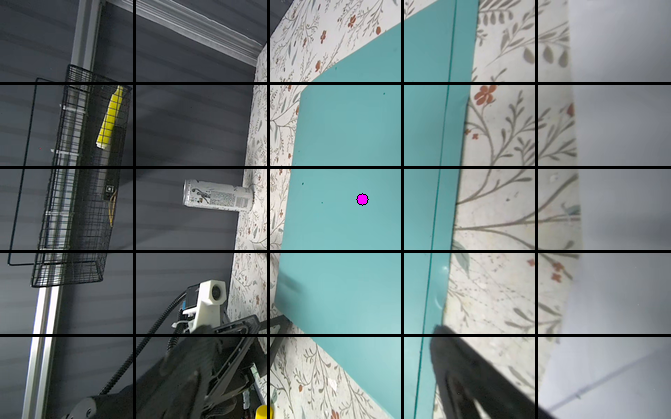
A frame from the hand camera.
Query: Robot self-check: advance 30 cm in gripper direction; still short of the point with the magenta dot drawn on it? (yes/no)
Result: No.
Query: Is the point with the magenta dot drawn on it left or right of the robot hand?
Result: right
